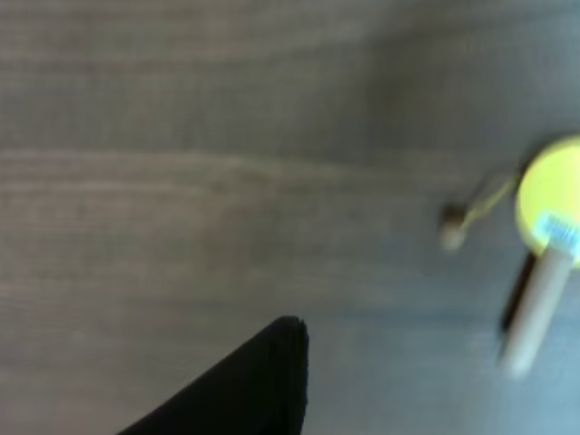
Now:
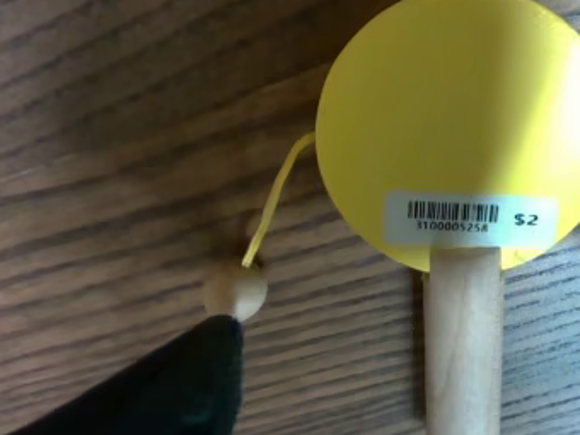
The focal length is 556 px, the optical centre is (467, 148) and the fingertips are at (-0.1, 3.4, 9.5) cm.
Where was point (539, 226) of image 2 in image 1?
out of view
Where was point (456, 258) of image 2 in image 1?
[557, 251]
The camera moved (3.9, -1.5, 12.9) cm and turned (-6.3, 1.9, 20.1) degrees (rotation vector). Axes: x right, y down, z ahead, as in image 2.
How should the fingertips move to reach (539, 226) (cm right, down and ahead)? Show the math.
Match in image 1: out of view, so can't triangulate
Depth by eye ≈ 9.6 cm
Right of the camera = (x - centre x) · depth / focal length = (539 - 467) · 9.6 / 556 = 1.2 cm
Down from the camera = (y - centre y) · depth / focal length = (226 - 148) · 9.6 / 556 = 1.3 cm
From the fingertips = (right, down, depth) - fingertips = (1.2, 1.3, 9.6) - (-0.1, 3.4, 9.5) = (1.3, -2.1, 0.1) cm
Between the fingers? maybe
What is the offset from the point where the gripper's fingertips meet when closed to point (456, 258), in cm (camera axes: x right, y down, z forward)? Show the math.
Match in image 1: (557, 251)
Lens distortion: small
With the camera's turn undone = (557, 251) rotated by (6.3, -1.9, -20.1) degrees = (556, 156)
Disparity in y = 156 - 258 = -102 px
Pixels from centre = 156 - 148 = 8 px
Depth = (focal length · move down - pixels from centre · move ahead) / disparity = (556 · (-1.5) - 8 · 12.9) / (-102) = (-834 - 103.2) / (-102) = -937.2 / (-102) = 9.2 cm
Right of the camera = (x - centre x) · depth / focal length = (456 - 467) · 9.2 / 556 = -0.2 cm
Down from the camera = (y - centre y) · depth / focal length = (258 - 148) · 9.2 / 556 = 1.8 cm
From the fingertips = (right, down, depth) - fingertips = (-0.2, 1.8, 9.2) - (-0.1, 3.4, 9.5) = (-0.1, -1.6, -0.3) cm
Between the fingers? maybe
